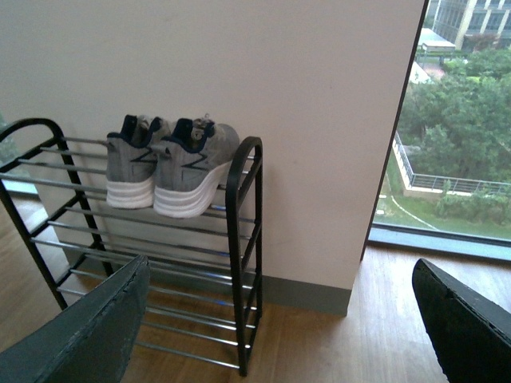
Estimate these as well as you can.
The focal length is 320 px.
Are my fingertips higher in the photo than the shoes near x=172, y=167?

no

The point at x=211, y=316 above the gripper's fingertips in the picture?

no

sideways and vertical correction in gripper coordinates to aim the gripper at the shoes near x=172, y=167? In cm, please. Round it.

13 cm left, 12 cm down

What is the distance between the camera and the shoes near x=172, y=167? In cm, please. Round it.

45 cm

